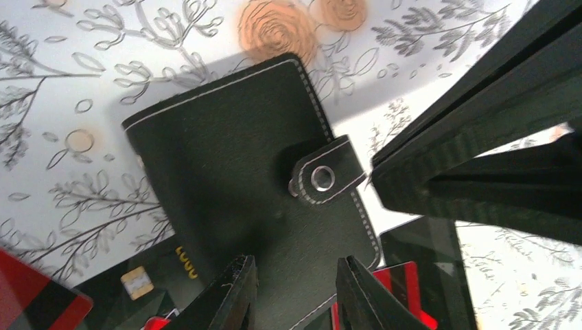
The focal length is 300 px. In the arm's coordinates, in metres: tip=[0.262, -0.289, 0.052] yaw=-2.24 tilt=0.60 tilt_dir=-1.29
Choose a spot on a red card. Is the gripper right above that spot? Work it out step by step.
Red card: pixel (41, 306)
Going straight down, the gripper lands at: (274, 252)
Gap right in the picture ≈ -0.084 m
Gap up in the picture ≈ -0.015 m
Picture right, in the arm's axes = (cos(yaw), sin(yaw)) = (cos(-2.24), sin(-2.24)) = (-0.620, -0.784)
Picture up, in the arm's axes = (-sin(yaw), cos(yaw)) = (0.784, -0.620)
Move = gap right * picture right + gap up * picture up = -0.084 * (-0.620, -0.784) + (-0.015) * (0.784, -0.620) = (0.040, 0.075) m
New position = tip + move = (0.262, -0.289) + (0.040, 0.075) = (0.302, -0.214) m
Distance to move = sqrt(0.040^2 + 0.075^2) = 0.085 m
Lined up (within 0.02 m)? 0.085 >= 0.02, so no
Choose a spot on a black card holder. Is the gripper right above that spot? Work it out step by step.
Black card holder: pixel (255, 175)
Going straight down, the gripper lands at: (274, 252)
Gap right in the picture ≈ -0.008 m
Gap up in the picture ≈ 0.031 m
Picture right, in the arm's axes = (cos(yaw), sin(yaw)) = (cos(-2.24), sin(-2.24)) = (-0.620, -0.784)
Picture up, in the arm's axes = (-sin(yaw), cos(yaw)) = (0.784, -0.620)
Move = gap right * picture right + gap up * picture up = -0.008 * (-0.620, -0.784) + 0.031 * (0.784, -0.620) = (0.029, -0.013) m
New position = tip + move = (0.262, -0.289) + (0.029, -0.013) = (0.291, -0.302) m
Distance to move = sqrt(0.029^2 + (-0.013)^2) = 0.032 m
Lined up (within 0.02 m)? 0.032 >= 0.02, so no
